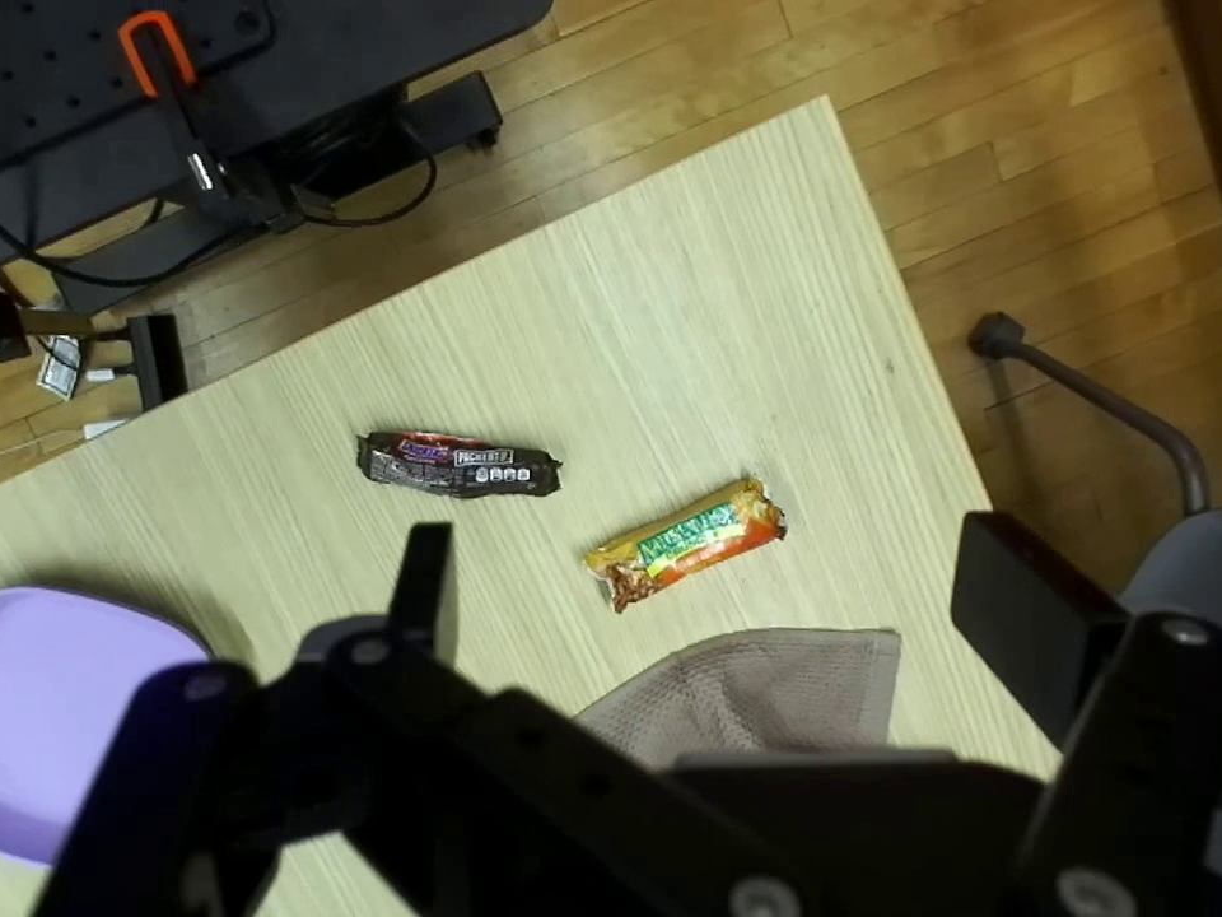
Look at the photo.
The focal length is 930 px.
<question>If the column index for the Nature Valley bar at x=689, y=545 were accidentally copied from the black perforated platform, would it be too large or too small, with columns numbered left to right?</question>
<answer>Too small</answer>
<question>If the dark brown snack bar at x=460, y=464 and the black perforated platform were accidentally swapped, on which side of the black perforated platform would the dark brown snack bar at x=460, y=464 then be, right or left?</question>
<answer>Left</answer>
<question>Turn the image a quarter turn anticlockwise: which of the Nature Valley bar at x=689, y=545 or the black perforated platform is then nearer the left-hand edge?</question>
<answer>The black perforated platform</answer>
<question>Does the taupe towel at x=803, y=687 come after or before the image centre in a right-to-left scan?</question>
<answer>Before</answer>
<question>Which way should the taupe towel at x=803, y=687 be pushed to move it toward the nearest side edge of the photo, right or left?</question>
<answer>Right</answer>
